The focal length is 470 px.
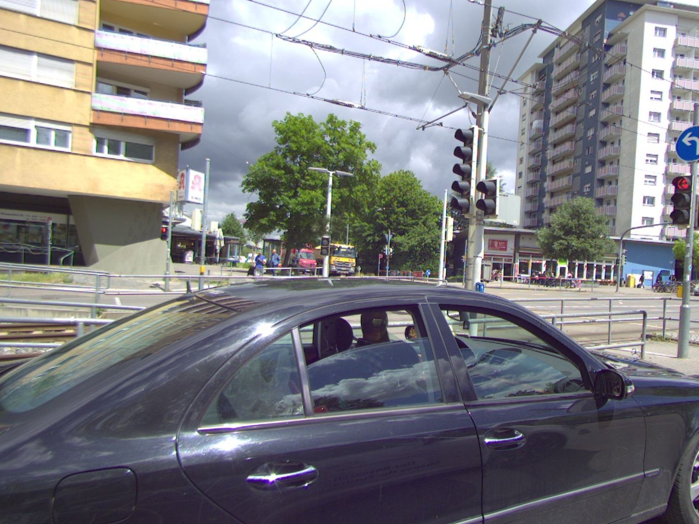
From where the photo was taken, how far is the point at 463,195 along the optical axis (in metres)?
7.30

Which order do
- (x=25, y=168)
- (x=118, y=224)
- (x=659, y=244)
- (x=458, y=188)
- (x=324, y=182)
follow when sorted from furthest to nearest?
(x=659, y=244), (x=324, y=182), (x=118, y=224), (x=25, y=168), (x=458, y=188)

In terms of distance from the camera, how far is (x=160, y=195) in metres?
24.2

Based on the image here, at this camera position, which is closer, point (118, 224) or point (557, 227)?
point (118, 224)

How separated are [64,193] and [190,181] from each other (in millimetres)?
6115

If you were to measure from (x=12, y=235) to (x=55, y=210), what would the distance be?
89.5 inches

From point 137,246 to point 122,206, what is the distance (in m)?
2.09

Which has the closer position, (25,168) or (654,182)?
(25,168)

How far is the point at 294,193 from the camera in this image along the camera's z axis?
3081cm

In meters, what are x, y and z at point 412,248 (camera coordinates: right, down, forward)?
(8.17, -1.62, 59.15)

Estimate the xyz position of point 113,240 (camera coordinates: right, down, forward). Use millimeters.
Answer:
(-11638, -1019, 24668)

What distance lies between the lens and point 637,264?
56.9m

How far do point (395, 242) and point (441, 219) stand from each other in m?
44.1

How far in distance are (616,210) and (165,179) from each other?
6080cm

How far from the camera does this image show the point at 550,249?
4773cm

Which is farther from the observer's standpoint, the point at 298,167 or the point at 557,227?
the point at 557,227

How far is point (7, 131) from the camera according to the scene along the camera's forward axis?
879 inches

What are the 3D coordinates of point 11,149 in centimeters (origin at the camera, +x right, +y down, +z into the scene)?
(-1462, -472, 2208)

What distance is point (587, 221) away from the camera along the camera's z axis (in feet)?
154

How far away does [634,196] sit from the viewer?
60.4 metres

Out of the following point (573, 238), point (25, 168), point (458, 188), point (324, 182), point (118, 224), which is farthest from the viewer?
point (573, 238)

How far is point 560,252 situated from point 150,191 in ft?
130

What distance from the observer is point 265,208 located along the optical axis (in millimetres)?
31782
